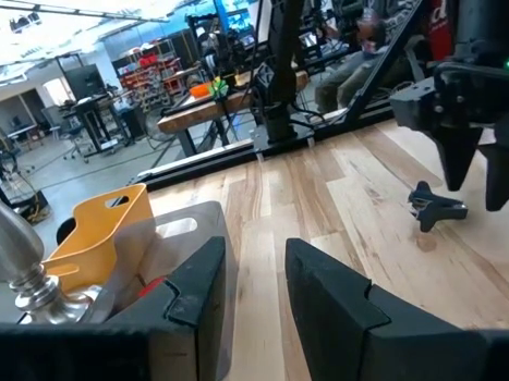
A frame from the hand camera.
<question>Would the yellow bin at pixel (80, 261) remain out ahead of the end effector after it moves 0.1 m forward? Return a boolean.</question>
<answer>True</answer>
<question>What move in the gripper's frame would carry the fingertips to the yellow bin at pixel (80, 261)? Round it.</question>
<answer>Move 0.19 m left, 0.16 m down and 0.28 m forward.</answer>
